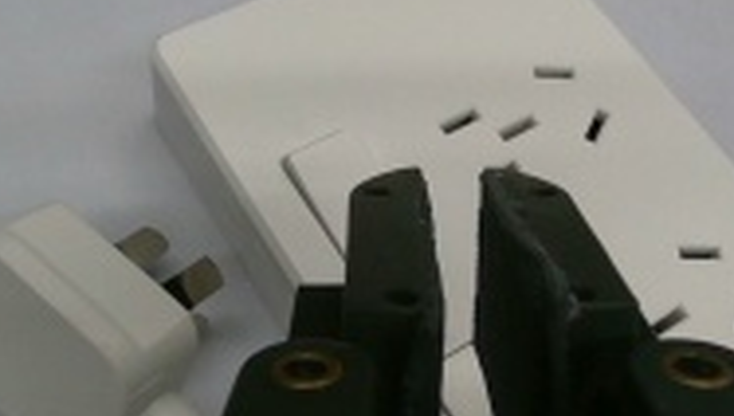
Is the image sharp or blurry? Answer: Blurry
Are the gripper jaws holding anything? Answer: No, they're empty.
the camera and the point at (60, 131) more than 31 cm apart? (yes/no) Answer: No.
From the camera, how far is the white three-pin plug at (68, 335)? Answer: Approximately 12.0 cm.
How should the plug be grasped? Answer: By its plastic body, not the metal pins.
